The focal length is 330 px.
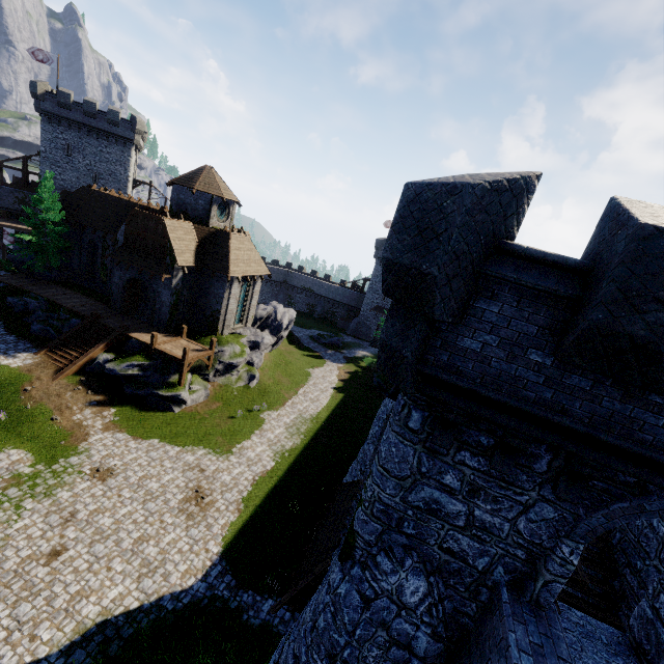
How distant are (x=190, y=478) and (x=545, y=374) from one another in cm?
2022

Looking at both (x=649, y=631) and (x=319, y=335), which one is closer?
(x=649, y=631)

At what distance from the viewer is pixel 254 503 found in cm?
1917

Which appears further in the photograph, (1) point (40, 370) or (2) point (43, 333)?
(2) point (43, 333)

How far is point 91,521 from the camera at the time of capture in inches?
614

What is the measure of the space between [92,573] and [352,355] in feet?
122

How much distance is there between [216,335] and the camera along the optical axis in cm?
2989

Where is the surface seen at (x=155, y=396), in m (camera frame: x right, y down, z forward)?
(-12.85, 4.71, 24.11)

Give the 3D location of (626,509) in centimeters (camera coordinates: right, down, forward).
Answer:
(449, 272, 507)

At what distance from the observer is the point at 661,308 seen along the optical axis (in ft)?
12.3

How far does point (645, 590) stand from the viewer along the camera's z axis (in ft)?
29.9

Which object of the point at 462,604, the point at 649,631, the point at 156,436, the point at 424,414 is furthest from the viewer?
the point at 156,436

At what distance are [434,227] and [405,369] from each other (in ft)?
7.11

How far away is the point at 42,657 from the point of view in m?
11.1

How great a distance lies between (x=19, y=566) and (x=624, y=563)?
21.6m

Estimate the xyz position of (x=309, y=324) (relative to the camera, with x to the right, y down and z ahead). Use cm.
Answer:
(-384, -134, 5722)

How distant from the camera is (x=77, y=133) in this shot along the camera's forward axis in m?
42.8

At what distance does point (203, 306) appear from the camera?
29.7 m

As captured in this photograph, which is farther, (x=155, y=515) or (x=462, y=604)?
(x=155, y=515)

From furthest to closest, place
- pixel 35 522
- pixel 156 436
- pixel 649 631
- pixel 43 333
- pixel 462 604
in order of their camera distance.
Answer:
pixel 43 333 → pixel 156 436 → pixel 35 522 → pixel 649 631 → pixel 462 604

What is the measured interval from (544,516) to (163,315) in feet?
93.2

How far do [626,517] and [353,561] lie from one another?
490 cm

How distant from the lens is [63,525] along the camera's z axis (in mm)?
15070
